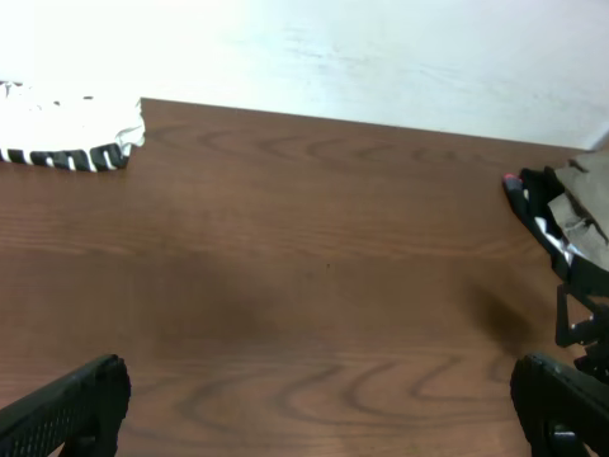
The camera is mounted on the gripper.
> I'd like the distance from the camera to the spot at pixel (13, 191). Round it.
about 0.62 metres
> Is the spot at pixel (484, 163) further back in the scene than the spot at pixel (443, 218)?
yes
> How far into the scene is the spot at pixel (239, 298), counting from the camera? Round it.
about 0.60 metres
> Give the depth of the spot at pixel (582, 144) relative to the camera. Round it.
about 1.05 metres
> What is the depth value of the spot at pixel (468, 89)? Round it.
about 0.87 metres
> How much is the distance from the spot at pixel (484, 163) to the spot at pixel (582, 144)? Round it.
about 0.36 metres
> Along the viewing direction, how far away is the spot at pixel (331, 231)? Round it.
about 0.71 metres
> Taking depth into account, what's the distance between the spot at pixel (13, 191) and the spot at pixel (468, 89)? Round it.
about 0.86 metres
